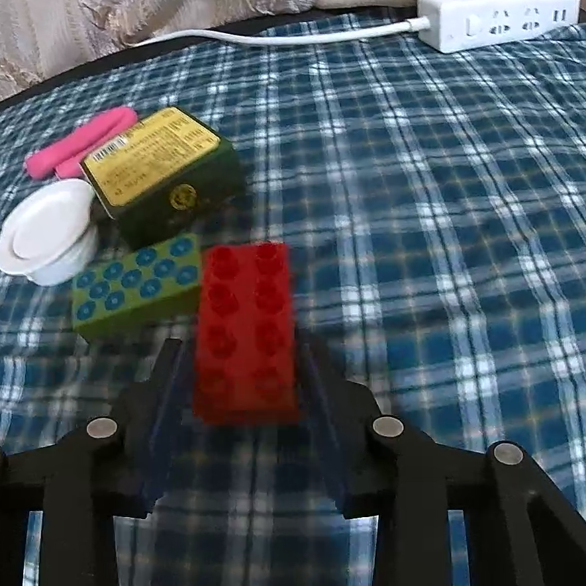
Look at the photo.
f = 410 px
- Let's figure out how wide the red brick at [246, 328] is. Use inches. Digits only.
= 1.2
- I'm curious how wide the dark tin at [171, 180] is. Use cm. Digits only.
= 6.4
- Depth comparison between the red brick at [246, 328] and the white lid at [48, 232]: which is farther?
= white lid
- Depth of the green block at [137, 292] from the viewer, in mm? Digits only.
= 159
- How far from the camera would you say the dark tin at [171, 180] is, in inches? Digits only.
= 7.0
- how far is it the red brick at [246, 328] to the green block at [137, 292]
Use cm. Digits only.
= 5.8
